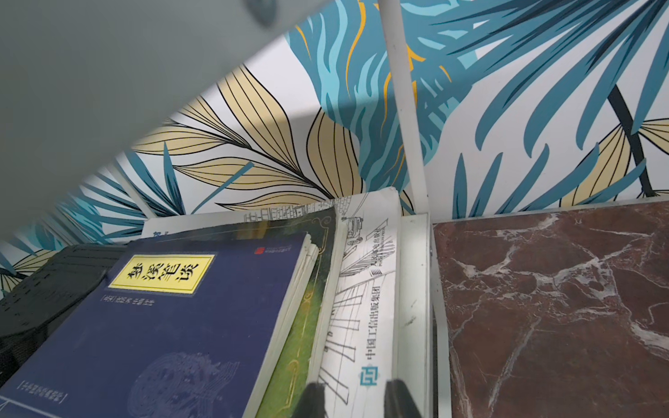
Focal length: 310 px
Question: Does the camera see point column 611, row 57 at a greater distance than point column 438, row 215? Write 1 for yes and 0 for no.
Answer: 0

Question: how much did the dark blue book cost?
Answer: can't tell from the photo

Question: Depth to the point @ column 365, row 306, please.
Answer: About 7.2 inches.

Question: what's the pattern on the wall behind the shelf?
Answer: large leaves and foliage

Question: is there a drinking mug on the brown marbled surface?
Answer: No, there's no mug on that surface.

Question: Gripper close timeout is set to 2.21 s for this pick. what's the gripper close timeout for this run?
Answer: The gripper close timeout is 2.21 s.

